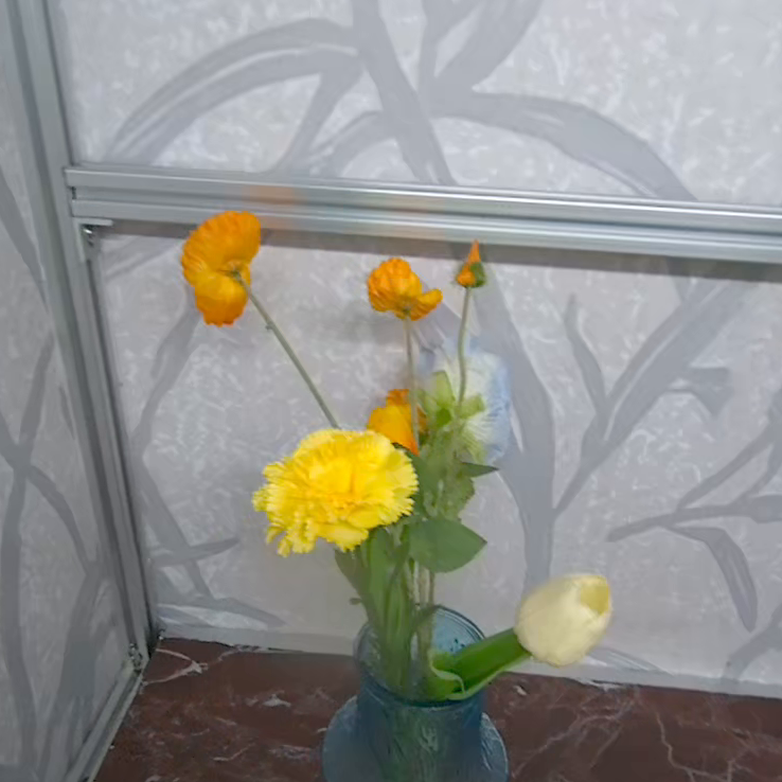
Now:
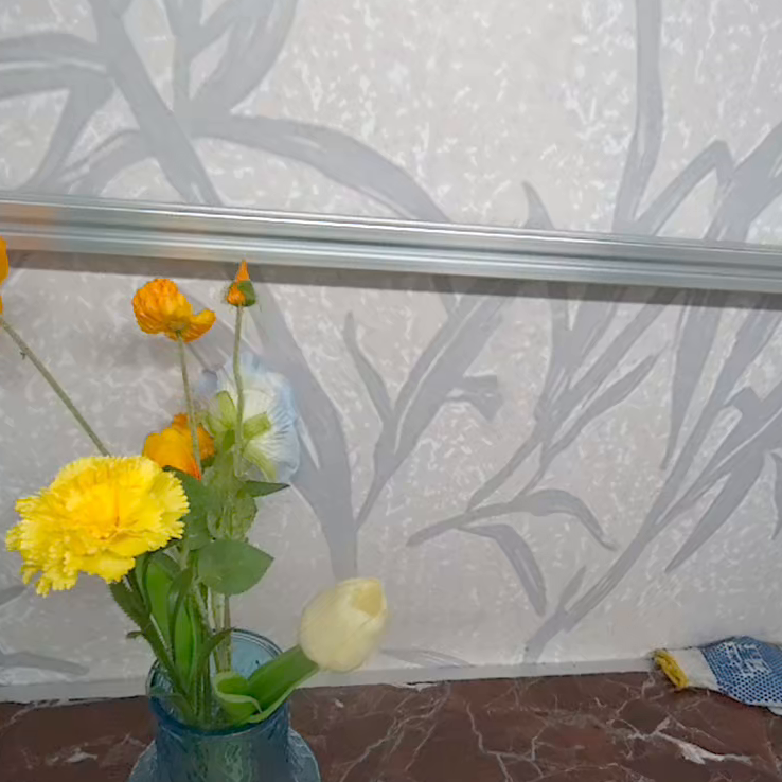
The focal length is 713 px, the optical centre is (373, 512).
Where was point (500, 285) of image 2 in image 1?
[744, 269]
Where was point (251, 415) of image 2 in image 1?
[468, 396]
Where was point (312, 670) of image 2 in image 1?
[520, 657]
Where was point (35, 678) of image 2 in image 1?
[239, 624]
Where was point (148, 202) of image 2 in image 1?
[385, 183]
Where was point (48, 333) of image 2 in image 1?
[281, 307]
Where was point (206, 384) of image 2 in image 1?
[424, 362]
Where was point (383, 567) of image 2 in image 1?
[578, 559]
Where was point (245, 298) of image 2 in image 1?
[475, 279]
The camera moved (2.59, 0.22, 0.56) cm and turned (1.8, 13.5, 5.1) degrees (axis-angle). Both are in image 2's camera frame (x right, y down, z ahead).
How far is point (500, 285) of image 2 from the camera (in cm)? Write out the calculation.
Same point in image 1: (744, 269)
Lens distortion: small, but non-square pixels can throw off triangulation
Depth ~ 57.1 cm
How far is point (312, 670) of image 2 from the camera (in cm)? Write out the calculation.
Same point in image 1: (520, 657)
Lens distortion: small, but non-square pixels can throw off triangulation
Depth ~ 35.6 cm
